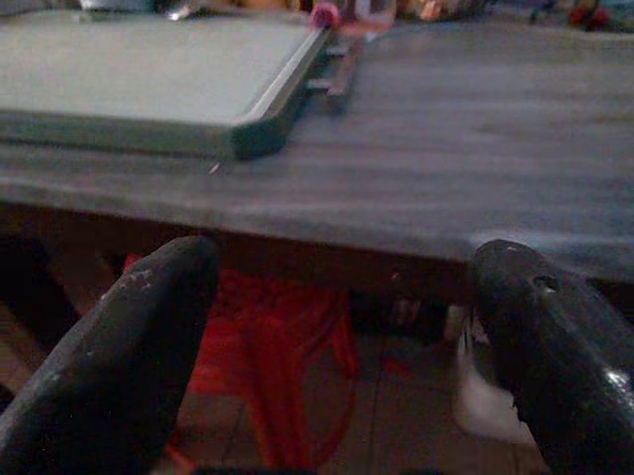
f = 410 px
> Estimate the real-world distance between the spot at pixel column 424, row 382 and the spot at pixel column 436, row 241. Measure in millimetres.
about 791 mm
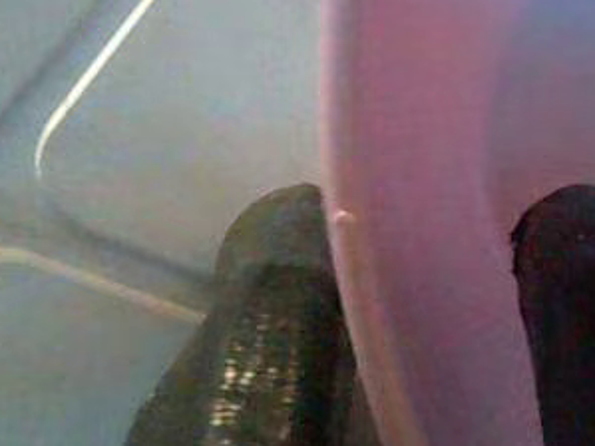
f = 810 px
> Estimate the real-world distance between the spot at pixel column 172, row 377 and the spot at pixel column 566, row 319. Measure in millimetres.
about 34 mm
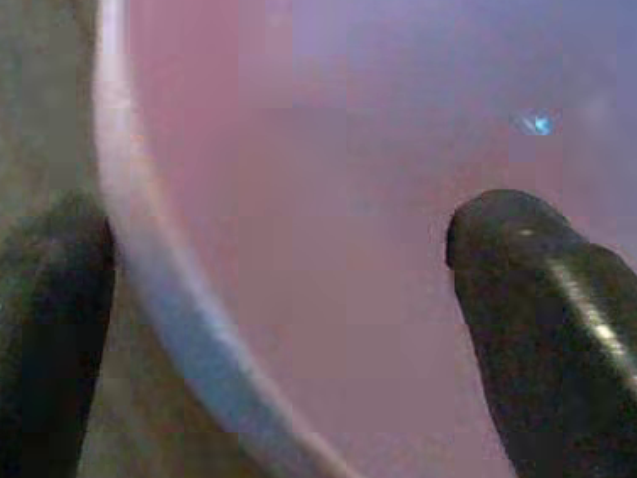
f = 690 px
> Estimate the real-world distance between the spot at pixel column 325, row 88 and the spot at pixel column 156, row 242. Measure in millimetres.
about 74 mm
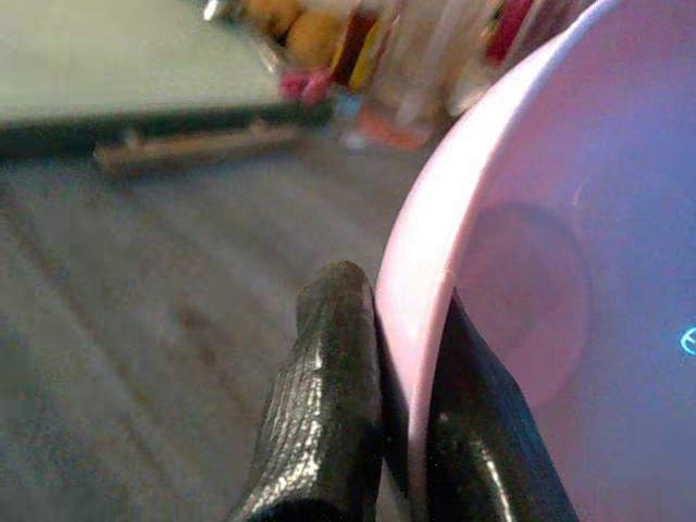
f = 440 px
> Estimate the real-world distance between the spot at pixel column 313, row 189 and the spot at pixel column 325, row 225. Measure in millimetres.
about 37 mm
